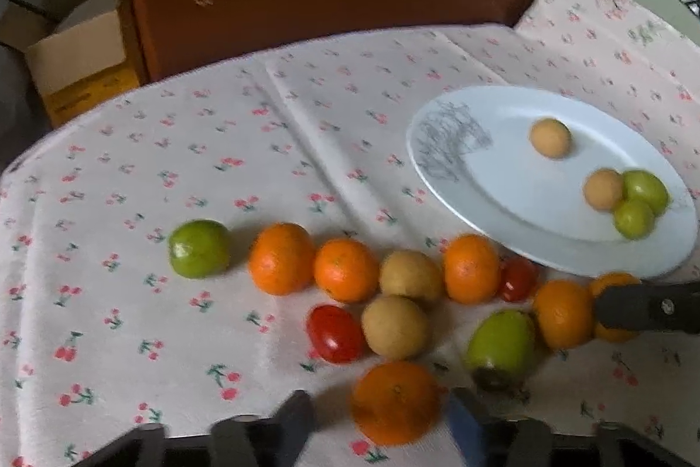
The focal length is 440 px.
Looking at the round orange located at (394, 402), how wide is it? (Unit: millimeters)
32
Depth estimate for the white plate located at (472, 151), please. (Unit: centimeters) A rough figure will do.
27
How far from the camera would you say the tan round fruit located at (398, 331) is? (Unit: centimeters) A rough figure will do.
17
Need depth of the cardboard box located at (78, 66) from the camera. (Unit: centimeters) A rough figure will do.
36
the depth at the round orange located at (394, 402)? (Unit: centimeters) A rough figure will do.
15
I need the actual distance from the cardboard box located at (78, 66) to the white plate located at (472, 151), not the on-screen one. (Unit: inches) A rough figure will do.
18
